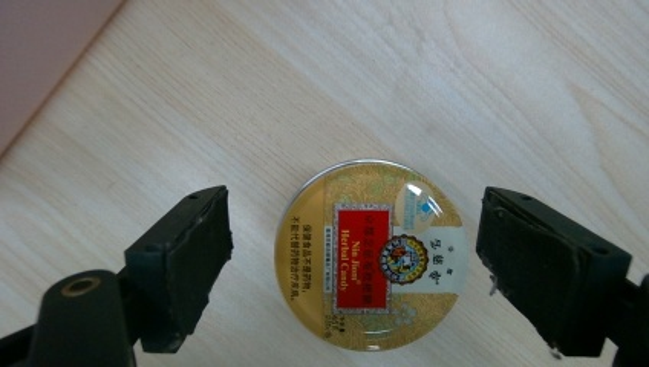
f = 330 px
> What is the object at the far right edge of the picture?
It is a black gripper finger.
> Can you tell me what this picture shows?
A round gold tin of Nin Jiom Herbal Candy sits on a light wood-grain surface between two black gripper fingers.
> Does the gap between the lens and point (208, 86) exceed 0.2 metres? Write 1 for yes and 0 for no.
0
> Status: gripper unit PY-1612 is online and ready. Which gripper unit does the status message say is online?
Unit PY-1612.
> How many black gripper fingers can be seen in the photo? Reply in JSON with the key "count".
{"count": 2}
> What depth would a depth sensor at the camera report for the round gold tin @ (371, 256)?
The depth is 0.118 metres.
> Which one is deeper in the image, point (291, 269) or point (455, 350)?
Point (455, 350) is deeper.
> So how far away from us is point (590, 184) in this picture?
Approximately 0.142 metres.
